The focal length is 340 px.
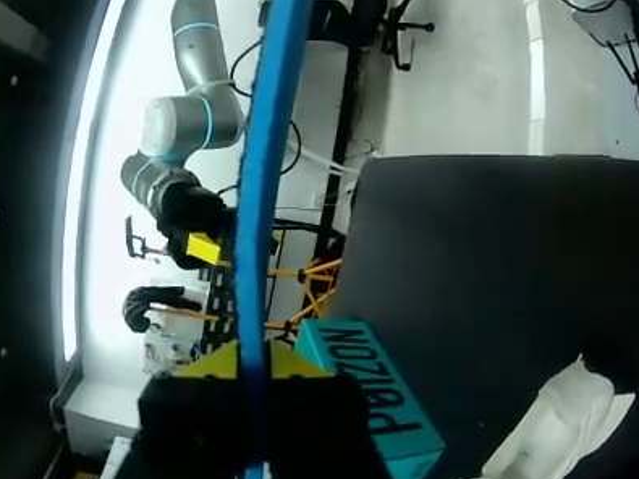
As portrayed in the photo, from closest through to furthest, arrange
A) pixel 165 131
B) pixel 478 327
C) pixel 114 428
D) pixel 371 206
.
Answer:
pixel 478 327, pixel 165 131, pixel 371 206, pixel 114 428

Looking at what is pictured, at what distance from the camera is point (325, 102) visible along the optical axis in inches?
125.81

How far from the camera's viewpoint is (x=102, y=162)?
2.671m

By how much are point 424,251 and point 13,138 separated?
3.386 m

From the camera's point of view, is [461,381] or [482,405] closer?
[482,405]

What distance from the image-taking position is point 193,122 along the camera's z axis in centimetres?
52.1

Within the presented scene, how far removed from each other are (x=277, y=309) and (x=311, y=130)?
1.830 m

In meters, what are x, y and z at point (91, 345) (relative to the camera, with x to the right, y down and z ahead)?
(-2.406, 1.213, 2.973)

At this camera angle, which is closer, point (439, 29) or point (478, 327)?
point (478, 327)

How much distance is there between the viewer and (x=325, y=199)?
3.381 meters

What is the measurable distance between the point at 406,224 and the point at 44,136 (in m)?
3.077

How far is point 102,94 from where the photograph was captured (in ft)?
8.285

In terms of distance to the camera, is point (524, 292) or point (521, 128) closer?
point (524, 292)

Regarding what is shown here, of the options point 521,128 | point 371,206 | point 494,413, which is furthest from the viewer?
point 521,128

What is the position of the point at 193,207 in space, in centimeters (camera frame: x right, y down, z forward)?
(-16.2, -4.1, 41.8)

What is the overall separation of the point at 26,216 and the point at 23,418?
2081 mm

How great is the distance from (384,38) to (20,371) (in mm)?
4559

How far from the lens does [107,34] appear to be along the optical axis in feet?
7.197

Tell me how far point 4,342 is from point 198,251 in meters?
3.465

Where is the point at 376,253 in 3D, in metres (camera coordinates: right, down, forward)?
(0.137, 0.033, 0.817)

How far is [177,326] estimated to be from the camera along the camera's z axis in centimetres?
309.4

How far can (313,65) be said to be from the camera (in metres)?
3.078

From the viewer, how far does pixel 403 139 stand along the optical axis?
2254 mm
